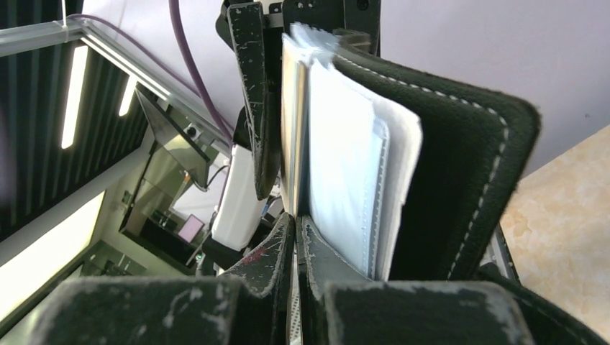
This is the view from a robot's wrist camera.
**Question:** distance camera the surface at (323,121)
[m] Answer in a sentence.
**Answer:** The camera is separated from the surface at (323,121) by 0.102 m.

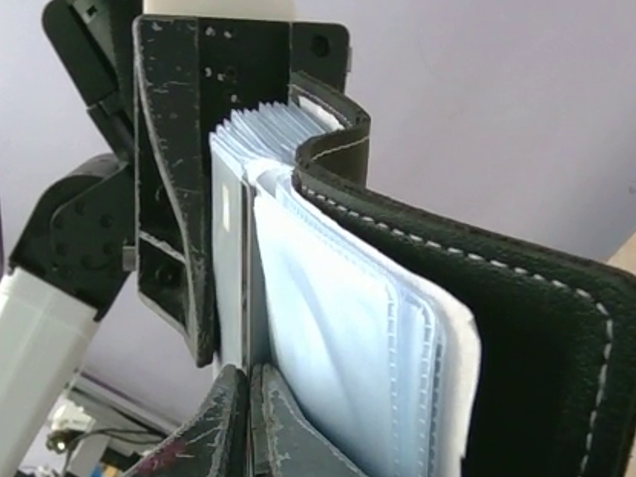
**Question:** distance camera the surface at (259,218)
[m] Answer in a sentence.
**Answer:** The camera is separated from the surface at (259,218) by 0.126 m.

